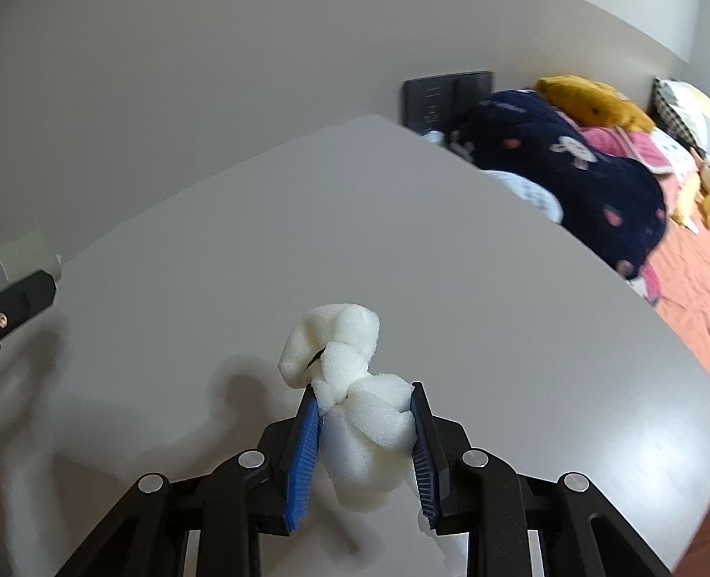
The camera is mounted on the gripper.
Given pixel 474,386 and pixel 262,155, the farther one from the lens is pixel 262,155.
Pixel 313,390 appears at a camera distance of 4.3 inches.
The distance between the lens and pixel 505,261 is 8.6 inches.
